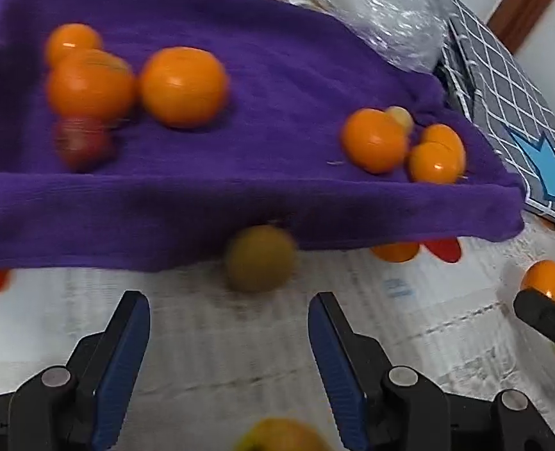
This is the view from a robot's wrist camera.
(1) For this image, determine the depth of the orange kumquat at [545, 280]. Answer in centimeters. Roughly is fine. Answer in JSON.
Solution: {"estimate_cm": 19}
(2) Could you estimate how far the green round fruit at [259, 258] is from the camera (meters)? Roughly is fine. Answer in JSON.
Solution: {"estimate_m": 0.14}
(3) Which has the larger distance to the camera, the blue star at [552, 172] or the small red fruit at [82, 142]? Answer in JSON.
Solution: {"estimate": "blue star"}
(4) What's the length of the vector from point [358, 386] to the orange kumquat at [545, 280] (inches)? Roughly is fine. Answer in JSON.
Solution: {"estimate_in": 7}
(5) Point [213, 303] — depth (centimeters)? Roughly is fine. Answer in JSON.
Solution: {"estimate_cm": 15}
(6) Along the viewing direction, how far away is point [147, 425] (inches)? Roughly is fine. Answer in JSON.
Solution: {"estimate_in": 4}
